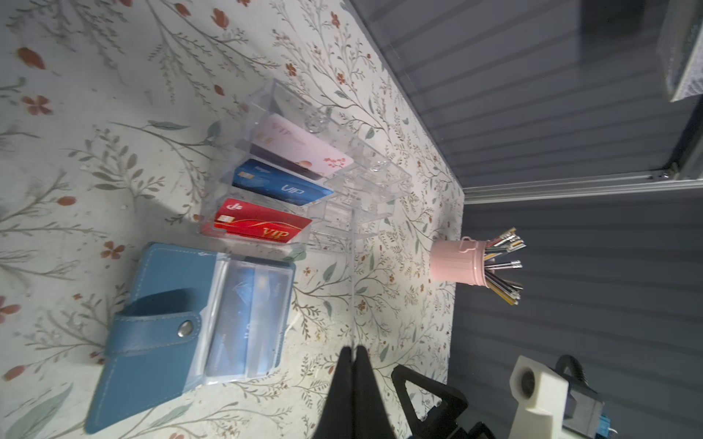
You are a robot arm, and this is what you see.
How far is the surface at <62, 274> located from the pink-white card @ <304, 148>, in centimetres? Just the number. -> 17.7
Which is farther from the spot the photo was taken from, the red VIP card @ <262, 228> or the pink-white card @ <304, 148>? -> red VIP card
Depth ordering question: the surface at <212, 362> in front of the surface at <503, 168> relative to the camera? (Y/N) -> Y.
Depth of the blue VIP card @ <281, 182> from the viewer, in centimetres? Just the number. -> 21.4
